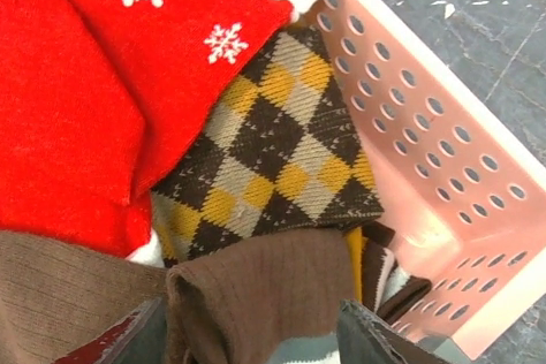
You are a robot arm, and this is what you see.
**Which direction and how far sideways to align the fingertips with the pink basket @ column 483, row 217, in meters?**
0.101 m right

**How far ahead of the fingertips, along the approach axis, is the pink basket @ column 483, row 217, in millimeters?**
69 mm

